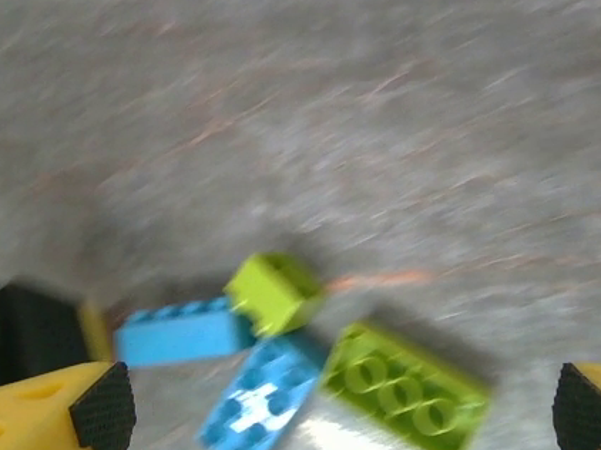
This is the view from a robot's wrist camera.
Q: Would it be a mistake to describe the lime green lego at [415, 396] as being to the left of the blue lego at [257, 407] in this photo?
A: yes
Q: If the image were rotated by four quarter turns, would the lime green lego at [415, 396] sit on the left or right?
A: right
